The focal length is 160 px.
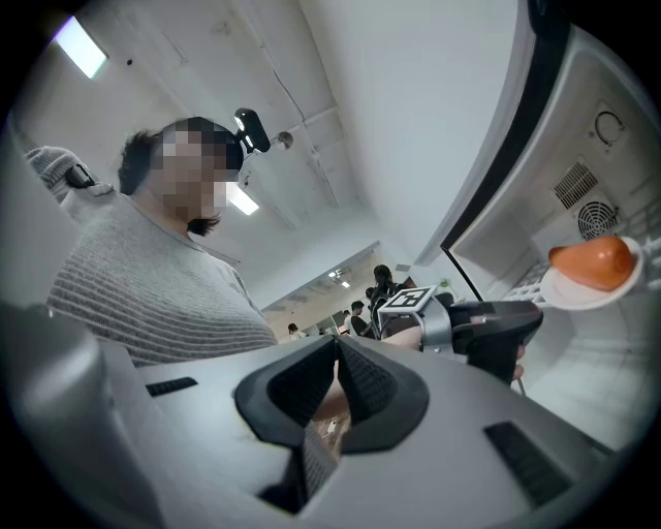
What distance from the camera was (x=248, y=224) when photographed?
232.9 cm

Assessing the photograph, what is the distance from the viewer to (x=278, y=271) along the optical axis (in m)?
2.72

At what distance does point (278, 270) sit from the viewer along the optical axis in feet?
8.94

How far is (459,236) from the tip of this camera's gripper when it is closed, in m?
0.29

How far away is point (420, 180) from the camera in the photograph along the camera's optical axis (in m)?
1.02

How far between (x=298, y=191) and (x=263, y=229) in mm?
926

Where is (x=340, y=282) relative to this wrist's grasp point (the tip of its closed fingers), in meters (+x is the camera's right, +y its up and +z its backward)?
(0.220, -0.509, -3.996)

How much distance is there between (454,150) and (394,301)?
36.95 inches

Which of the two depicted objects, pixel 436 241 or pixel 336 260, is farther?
pixel 336 260

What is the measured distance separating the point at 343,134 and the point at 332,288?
133.55 inches

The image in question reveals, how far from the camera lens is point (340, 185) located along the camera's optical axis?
7.701 feet

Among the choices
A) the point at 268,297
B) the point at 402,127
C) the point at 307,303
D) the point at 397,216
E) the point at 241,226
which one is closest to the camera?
the point at 402,127

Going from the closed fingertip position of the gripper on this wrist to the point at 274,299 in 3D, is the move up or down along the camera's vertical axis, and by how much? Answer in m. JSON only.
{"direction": "down", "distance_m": 0.614}

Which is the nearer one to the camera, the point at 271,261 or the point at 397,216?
the point at 397,216

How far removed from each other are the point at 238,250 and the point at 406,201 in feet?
9.24

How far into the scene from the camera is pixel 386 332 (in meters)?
0.20

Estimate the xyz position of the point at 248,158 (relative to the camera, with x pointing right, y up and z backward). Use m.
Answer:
(-0.884, 1.085, -1.353)

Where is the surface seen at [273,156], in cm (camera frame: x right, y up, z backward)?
(-71.7, 127.4, -161.9)

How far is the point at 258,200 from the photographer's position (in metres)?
2.05

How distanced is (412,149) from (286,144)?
1116 mm

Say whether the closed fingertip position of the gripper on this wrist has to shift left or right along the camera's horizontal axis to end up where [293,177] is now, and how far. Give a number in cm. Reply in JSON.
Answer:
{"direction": "left", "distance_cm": 53.8}

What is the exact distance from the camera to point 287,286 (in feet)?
8.60

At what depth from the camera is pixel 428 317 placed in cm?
13.7

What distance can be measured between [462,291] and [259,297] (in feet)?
10.09

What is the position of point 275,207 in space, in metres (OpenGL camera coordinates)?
(-0.880, 0.838, -2.256)

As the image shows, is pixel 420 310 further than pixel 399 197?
No

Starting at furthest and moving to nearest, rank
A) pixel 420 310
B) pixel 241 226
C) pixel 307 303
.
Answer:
pixel 307 303 > pixel 241 226 > pixel 420 310
